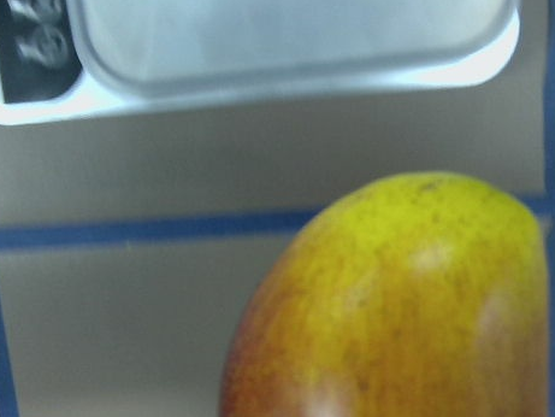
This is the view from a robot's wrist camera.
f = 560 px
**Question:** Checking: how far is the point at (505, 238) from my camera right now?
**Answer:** 11.7 cm

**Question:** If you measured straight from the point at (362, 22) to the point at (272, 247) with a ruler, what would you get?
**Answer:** 9.8 cm

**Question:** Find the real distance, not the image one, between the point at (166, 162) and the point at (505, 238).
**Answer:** 15.4 cm

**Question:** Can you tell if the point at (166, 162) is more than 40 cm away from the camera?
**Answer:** Nope

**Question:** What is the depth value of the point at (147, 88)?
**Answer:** 22.6 cm

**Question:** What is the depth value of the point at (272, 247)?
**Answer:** 23.8 cm

